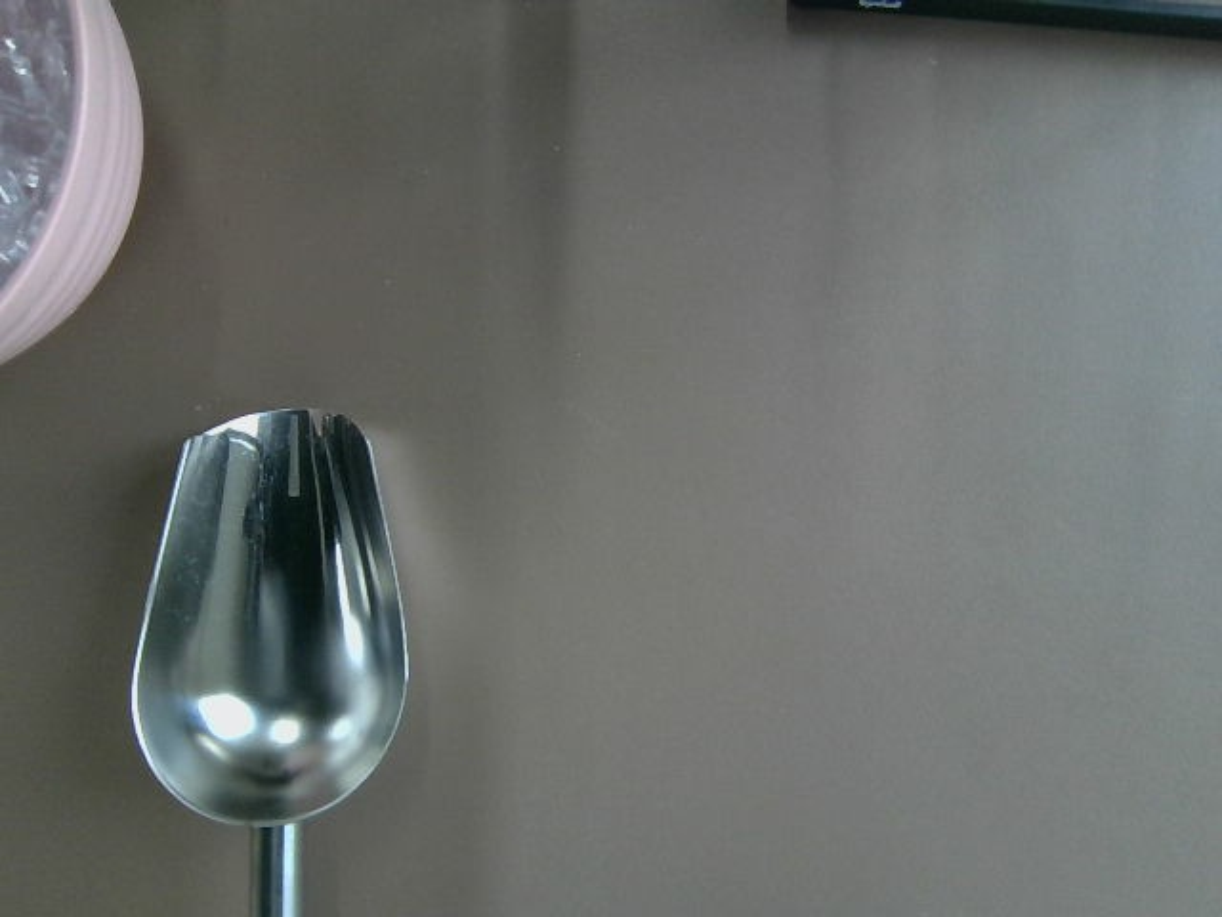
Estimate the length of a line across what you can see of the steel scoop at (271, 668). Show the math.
Real size ≈ 14.9 cm
Edges: (242, 824), (320, 413)
Apparent size = √((320 - 242)² + (824 - 413)²) = 418 px
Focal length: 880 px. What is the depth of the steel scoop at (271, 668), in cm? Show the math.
Depth = focal length · real size / apparent size = 880 · 14.9 / 418 = 31.4 cm
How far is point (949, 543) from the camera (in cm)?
34.8
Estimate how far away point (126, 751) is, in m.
0.351
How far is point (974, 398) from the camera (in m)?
0.346
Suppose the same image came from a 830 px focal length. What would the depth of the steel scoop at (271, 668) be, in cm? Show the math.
Depth = focal length · real size / apparent size = 830 · 14.9 / 418 = 29.6 cm
